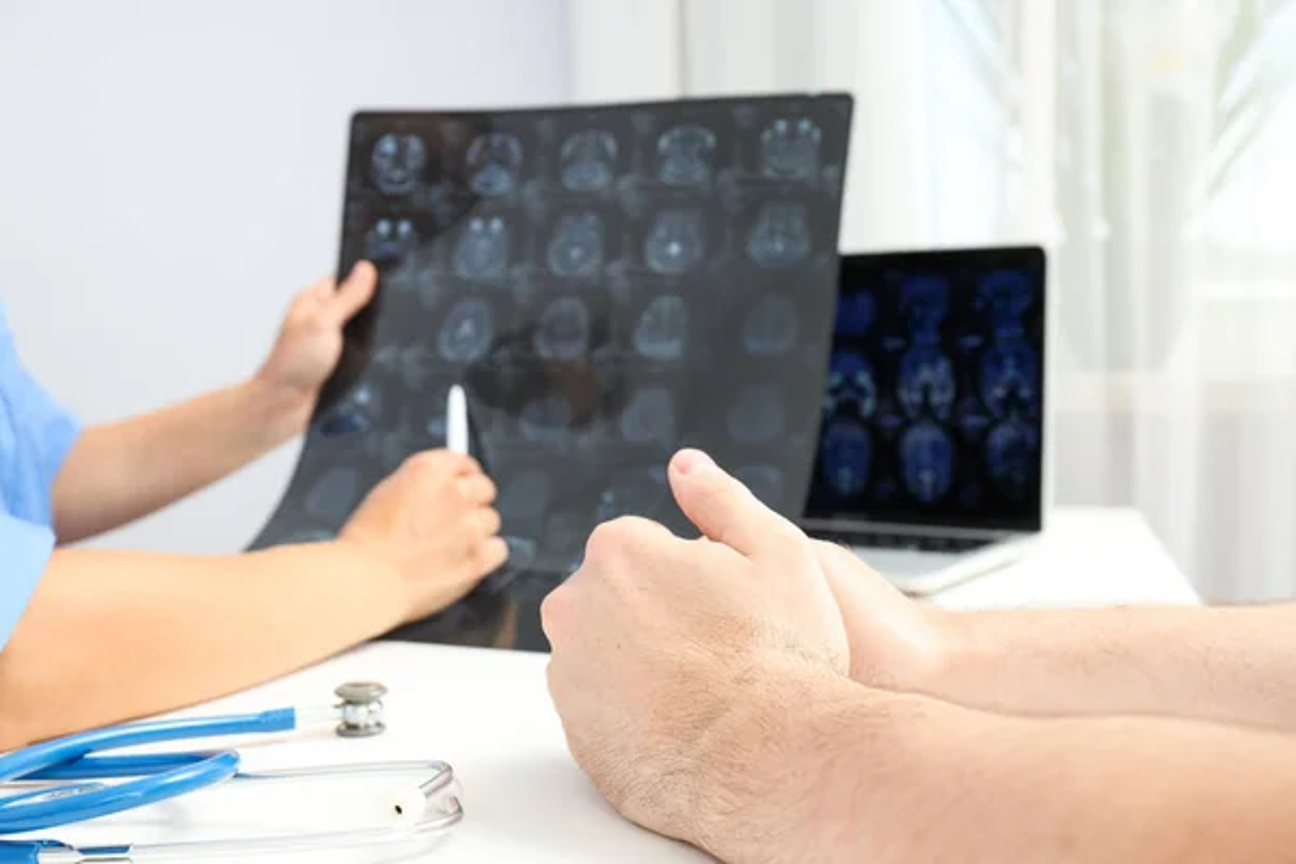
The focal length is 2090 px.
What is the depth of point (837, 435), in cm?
149.4
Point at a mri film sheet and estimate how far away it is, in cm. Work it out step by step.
Pixel: (582, 320)
Edges: (253, 545), (845, 147)
Span in pixels = √((845 - 253)² + (545 - 147)²) = 713 px
Actual span ≈ 42.9 cm
Depth = focal length × actual span / span in pixels = 2090 × 42.9 / 713 = 125.8 cm
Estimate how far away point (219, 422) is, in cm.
139.8
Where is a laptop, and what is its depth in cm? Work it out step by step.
Pixel: (936, 415)
Edges: (914, 592), (953, 251)
Span in pixels = √((953 - 914)² + (592 - 251)²) = 343 px
Actual span ≈ 24.0 cm
Depth = focal length × actual span / span in pixels = 2090 × 24.0 / 343 = 146.2 cm
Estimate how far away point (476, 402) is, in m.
1.270
